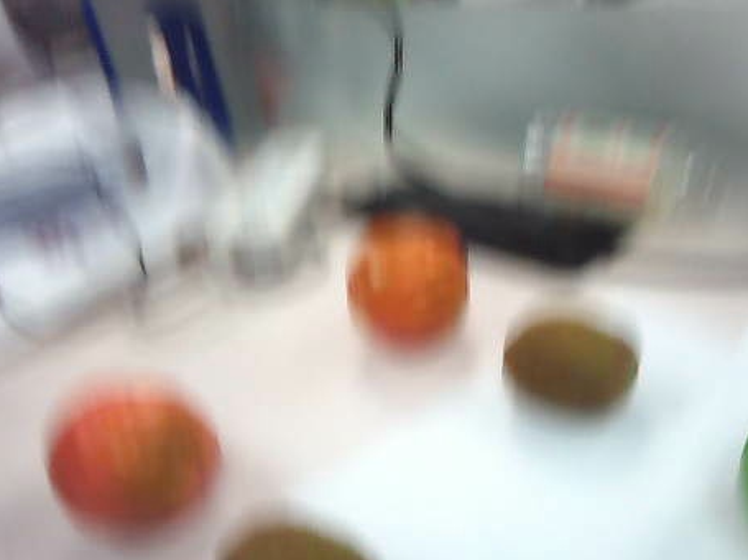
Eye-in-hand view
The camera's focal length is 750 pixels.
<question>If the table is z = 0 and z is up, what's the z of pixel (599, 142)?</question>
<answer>Pixel (599, 142) is 6.0 cm above the table.</answer>
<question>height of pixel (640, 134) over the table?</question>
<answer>Relative to the table, the height of pixel (640, 134) is 5.4 cm.</answer>
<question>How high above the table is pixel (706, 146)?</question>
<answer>Pixel (706, 146) is 5.0 cm above the table.</answer>
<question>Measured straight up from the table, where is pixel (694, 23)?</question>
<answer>Pixel (694, 23) is 13.5 cm above the table.</answer>
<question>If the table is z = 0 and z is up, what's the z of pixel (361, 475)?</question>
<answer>Pixel (361, 475) is 0.0 cm above the table.</answer>
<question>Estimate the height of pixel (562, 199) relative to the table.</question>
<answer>Relative to the table, the height of pixel (562, 199) is 2.2 cm.</answer>
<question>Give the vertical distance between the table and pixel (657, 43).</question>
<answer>Measured up from the table, pixel (657, 43) is at 12.0 cm.</answer>
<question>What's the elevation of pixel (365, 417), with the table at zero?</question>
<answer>Measured up from the table, pixel (365, 417) is at 0.0 cm.</answer>
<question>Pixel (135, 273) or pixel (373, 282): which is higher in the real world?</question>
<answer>Of pixel (135, 273) and pixel (373, 282), pixel (373, 282) is higher.</answer>
